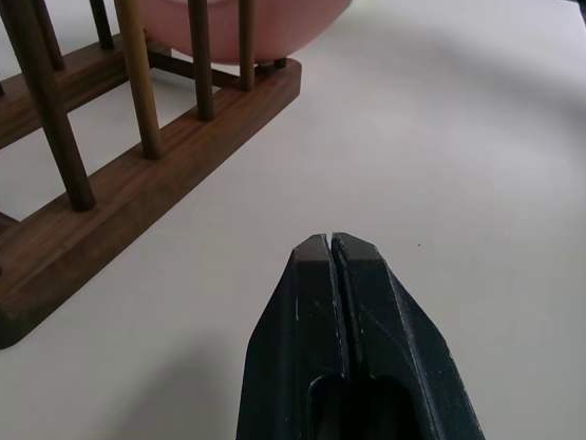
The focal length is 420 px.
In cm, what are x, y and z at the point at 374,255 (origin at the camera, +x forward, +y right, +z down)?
(8.4, 1.6, 0.7)

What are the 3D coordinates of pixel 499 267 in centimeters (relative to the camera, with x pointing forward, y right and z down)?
(16.8, 8.4, 1.9)

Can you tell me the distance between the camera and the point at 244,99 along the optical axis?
0.702 ft

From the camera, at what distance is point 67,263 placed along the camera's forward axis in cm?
13.5

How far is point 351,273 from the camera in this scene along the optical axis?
0.252ft

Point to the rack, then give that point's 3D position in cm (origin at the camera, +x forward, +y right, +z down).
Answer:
(113, 222), at (14.9, -6.4, 0.1)

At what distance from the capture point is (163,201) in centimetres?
17.1

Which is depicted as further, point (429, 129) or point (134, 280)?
point (429, 129)

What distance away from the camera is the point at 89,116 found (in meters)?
0.23

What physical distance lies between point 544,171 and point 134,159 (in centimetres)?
20.7

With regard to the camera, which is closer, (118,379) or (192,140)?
(118,379)

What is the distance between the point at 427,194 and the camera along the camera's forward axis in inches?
7.79

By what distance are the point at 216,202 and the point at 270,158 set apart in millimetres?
42

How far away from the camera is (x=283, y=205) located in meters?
0.18

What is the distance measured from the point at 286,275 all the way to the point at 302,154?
0.469ft

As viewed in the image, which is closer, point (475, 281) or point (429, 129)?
point (475, 281)

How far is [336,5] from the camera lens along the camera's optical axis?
0.687 ft
